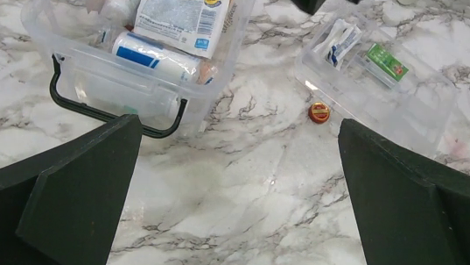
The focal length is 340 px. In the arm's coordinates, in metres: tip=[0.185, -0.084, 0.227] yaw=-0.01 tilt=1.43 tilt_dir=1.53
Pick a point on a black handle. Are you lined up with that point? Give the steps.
Black handle: at (60, 101)
Where the gripper would land if lowered straight down: (185, 219)
Offset right in the picture ~ -0.117 m
Offset up in the picture ~ 0.072 m
Picture right, in the arm's axes = (cos(yaw), sin(yaw)) = (cos(-0.01), sin(-0.01)) = (1.000, -0.010)
Picture up, in the arm's axes = (-sin(yaw), cos(yaw)) = (0.010, 1.000)
Move = offset right * picture right + offset up * picture up = -0.117 * (1.000, -0.010) + 0.072 * (0.010, 1.000) = (-0.116, 0.073) m
New position = tip + move = (0.185, -0.084) + (-0.116, 0.073) = (0.069, -0.011) m
Length of the move = sqrt((-0.116)**2 + 0.073**2) = 0.137 m
Lined up (within 0.02 m)? 0.137 >= 0.02, so no
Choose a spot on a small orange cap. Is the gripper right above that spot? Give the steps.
Small orange cap: at (319, 112)
Where the gripper would land if lowered straight down: (185, 219)
Offset right in the picture ~ 0.150 m
Offset up in the picture ~ 0.130 m
Picture right, in the arm's axes = (cos(yaw), sin(yaw)) = (cos(-0.01), sin(-0.01)) = (1.000, -0.010)
Picture up, in the arm's axes = (-sin(yaw), cos(yaw)) = (0.010, 1.000)
Move = offset right * picture right + offset up * picture up = 0.150 * (1.000, -0.010) + 0.130 * (0.010, 1.000) = (0.151, 0.129) m
New position = tip + move = (0.185, -0.084) + (0.151, 0.129) = (0.336, 0.045) m
Length of the move = sqrt(0.151**2 + 0.129**2) = 0.199 m
Lined up (within 0.02 m)? 0.199 >= 0.02, so no
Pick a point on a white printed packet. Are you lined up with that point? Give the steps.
White printed packet: at (181, 11)
Where the gripper would land if lowered straight down: (185, 219)
Offset right in the picture ~ -0.031 m
Offset up in the picture ~ 0.203 m
Picture right, in the arm's axes = (cos(yaw), sin(yaw)) = (cos(-0.01), sin(-0.01)) = (1.000, -0.010)
Picture up, in the arm's axes = (-sin(yaw), cos(yaw)) = (0.010, 1.000)
Move = offset right * picture right + offset up * picture up = -0.031 * (1.000, -0.010) + 0.203 * (0.010, 1.000) = (-0.029, 0.203) m
New position = tip + move = (0.185, -0.084) + (-0.029, 0.203) = (0.156, 0.119) m
Length of the move = sqrt((-0.029)**2 + 0.203**2) = 0.205 m
Lined up (within 0.02 m)? 0.205 >= 0.02, so no
